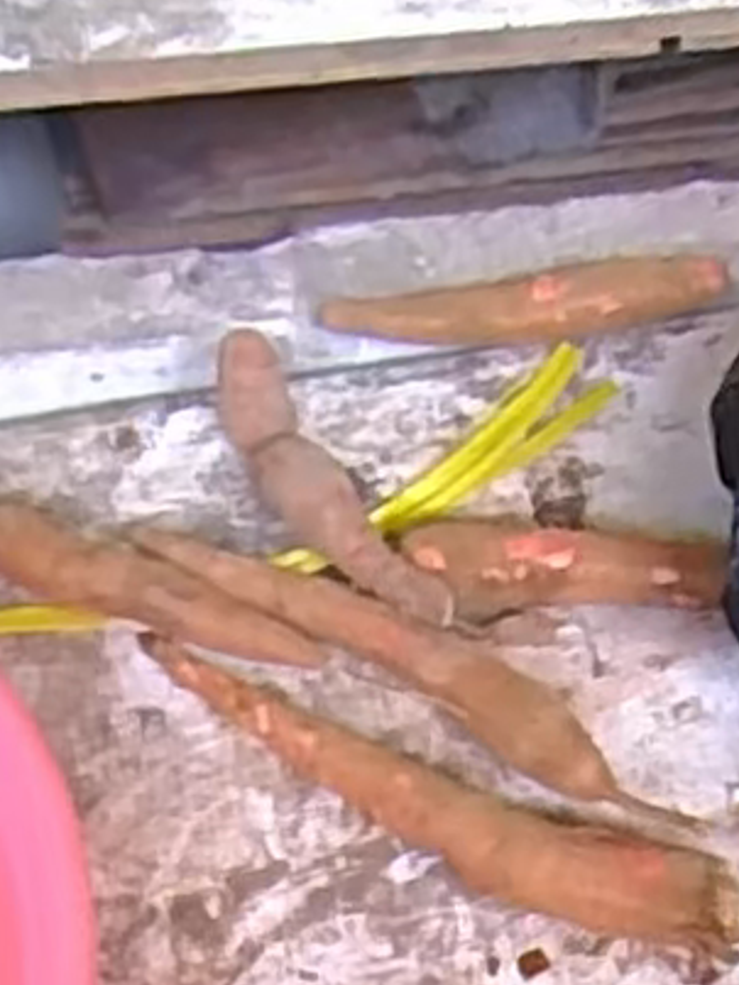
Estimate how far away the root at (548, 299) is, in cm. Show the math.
Edges: (327, 329), (726, 269)
Actual span ≈ 19.9 cm
Apparent span = √((726 - 327)² + (329 - 269)²) = 403 px
Focal length ≈ 1570 px
Distance from the camera = focal length × actual span / apparent span = 1570 × 19.9 / 403 = 77.5 cm
